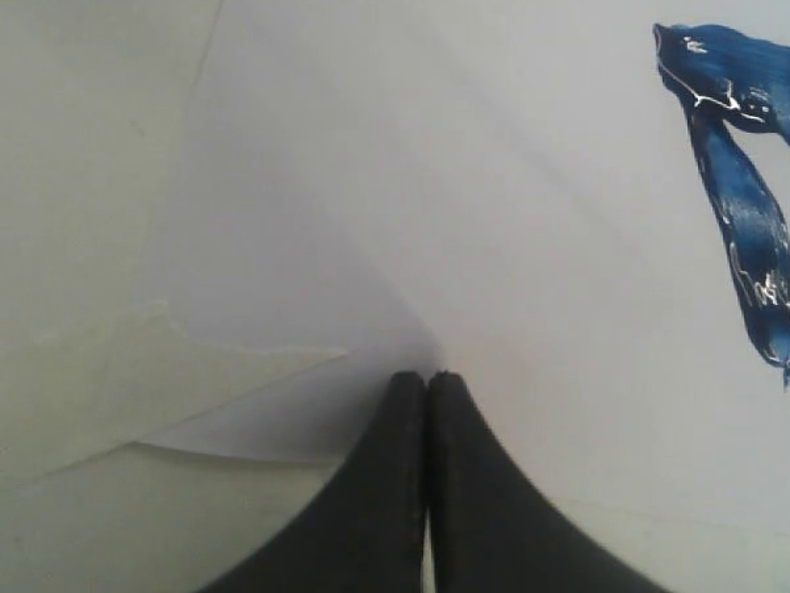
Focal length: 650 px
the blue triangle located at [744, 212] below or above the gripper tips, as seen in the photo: above
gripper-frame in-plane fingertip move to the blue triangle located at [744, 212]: 8.6 cm to the right; 1.9 cm up
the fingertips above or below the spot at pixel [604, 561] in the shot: above
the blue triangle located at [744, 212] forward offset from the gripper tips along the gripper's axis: 6.8 cm
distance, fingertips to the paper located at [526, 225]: 5.2 cm
